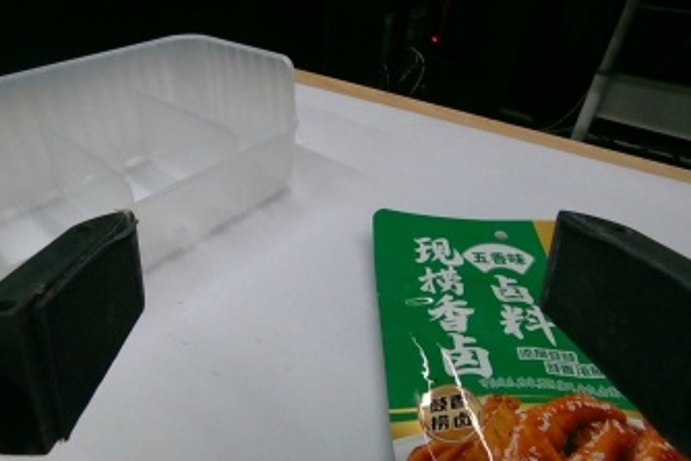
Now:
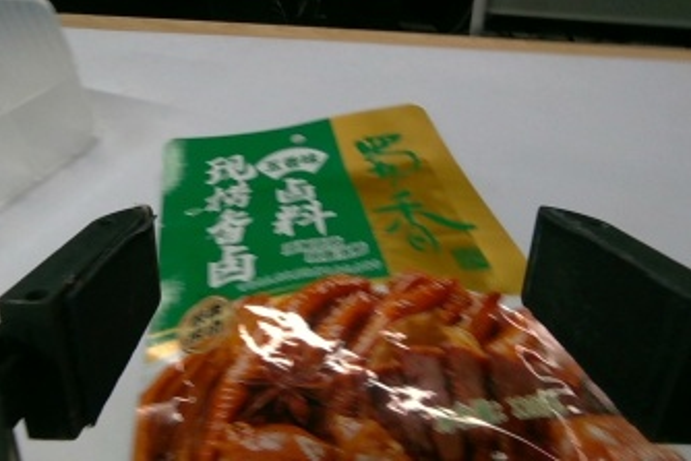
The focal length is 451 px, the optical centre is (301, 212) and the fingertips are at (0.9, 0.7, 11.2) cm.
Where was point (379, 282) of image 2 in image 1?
[632, 414]
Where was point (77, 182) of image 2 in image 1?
[275, 228]
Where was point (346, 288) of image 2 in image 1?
[596, 412]
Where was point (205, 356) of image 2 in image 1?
[458, 448]
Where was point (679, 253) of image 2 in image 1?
out of view
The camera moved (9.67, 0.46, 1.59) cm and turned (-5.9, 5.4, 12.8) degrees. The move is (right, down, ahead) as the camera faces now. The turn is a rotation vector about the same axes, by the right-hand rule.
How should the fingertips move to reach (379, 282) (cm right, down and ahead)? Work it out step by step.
In image 1: (632, 414)
Lens distortion: small
Corrected for the turn = (632, 414) rotated by (5.9, -5.4, -12.8) degrees = (590, 285)
Disparity in x = 590 - 379 = 211 px
Pixels from centre = 590 - 301 = 289 px
Depth = (focal length * move right - pixels from centre * move ahead) / disparity = (451 * 9.67 - 289 * 1.59) / 211 = (4361.17 - 459.51) / 211 = 3901.66 / 211 = 18.5 cm
Right of the camera = (x - centre x) * depth / focal length = (379 - 301) * 18.5 / 451 = 3.2 cm
Down from the camera = (y - centre y) * depth / focal length = (282 - 212) * 18.5 / 451 = 2.9 cm
From the fingertips = (right, down, depth) - fingertips = (3.2, 2.9, 18.5) - (0.9, 0.7, 11.2) = (2.3, 2.2, 7.3) cm
Is that point where the fingertips would close? no
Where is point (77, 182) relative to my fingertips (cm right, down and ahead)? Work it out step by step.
In image 1: (275, 228)
Lens distortion: small
Corrected for the turn = (275, 228) rotated by (5.9, -5.4, -12.8) degrees = (231, 192)
Disparity in x = 231 - 77 = 154 px
Pixels from centre = 231 - 301 = -70 px
Depth = (focal length * move right - pixels from centre * move ahead) / disparity = (451 * 9.67 - (-70) * 1.59) / 154 = (4361.17 - (-111.3)) / 154 = 4472.47 / 154 = 29.0 cm
Right of the camera = (x - centre x) * depth / focal length = (77 - 301) * 29.0 / 451 = -14.4 cm
Down from the camera = (y - centre y) * depth / focal length = (182 - 212) * 29.0 / 451 = -1.9 cm
From the fingertips = (right, down, depth) - fingertips = (-14.4, -1.9, 29.0) - (0.9, 0.7, 11.2) = (-15.3, -2.6, 17.8) cm
Is that point where the fingertips would close? no
